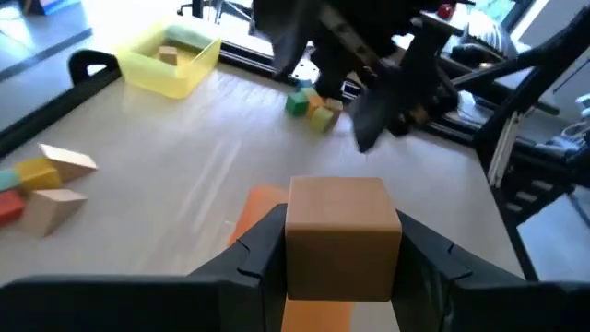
Say how much deeper pixel column 70, row 114 sits than pixel column 388, row 104. -> about 10.0 inches
I'd like the distance from the camera to the tan block at pixel column 343, row 237. -> about 3.1 inches
Tell me how far into the scene pixel column 457, row 63 sits, measured from the camera. -> about 32.6 inches
What's the camera's distance to pixel column 418, row 188? -> about 20.3 inches
Of pixel column 352, row 300 and pixel column 160, row 222, which sits deeper in the scene? -> pixel column 160, row 222
is pixel column 440, row 142 further away than 10 inches from cam
Return a boolean. -> true
